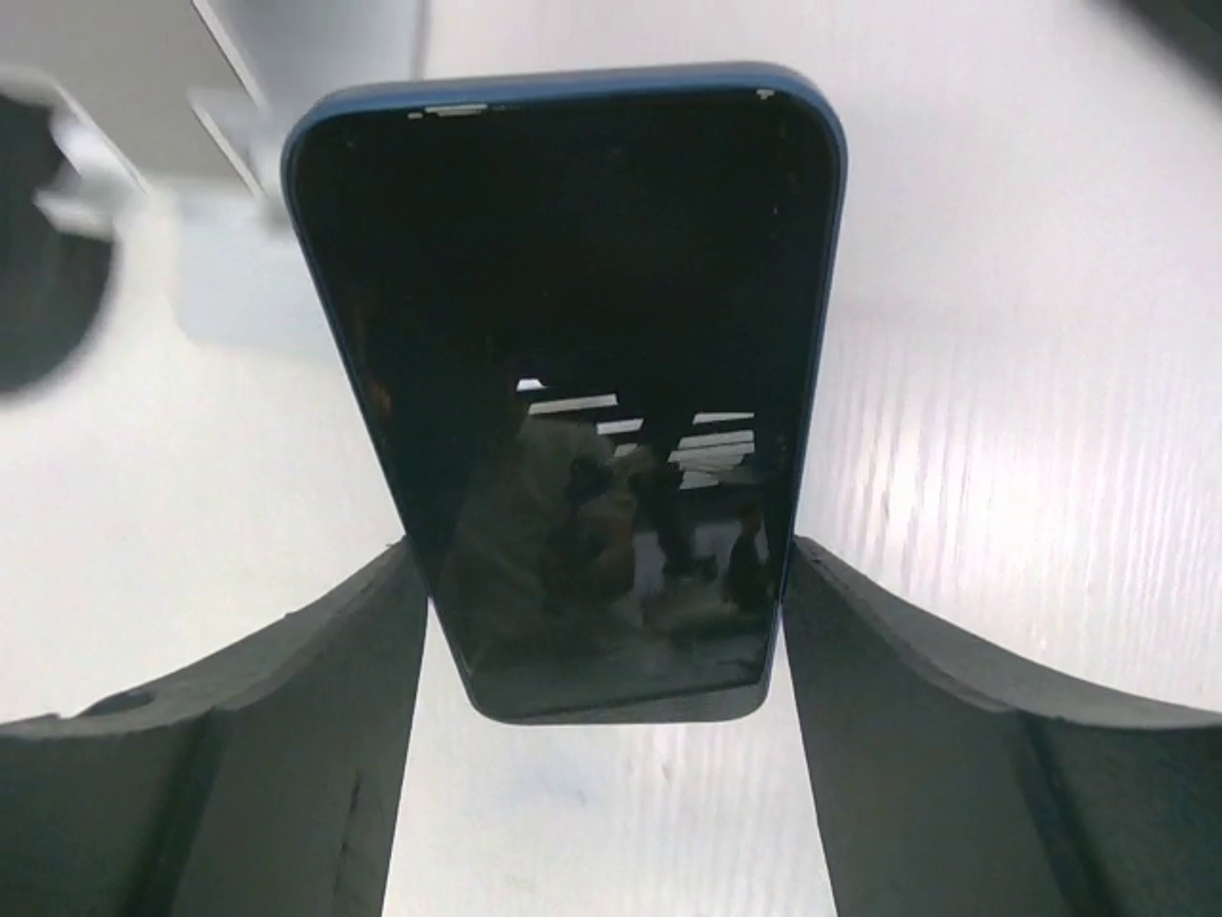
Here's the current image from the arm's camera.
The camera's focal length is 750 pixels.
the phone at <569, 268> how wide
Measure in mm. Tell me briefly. Looks like 69 mm.
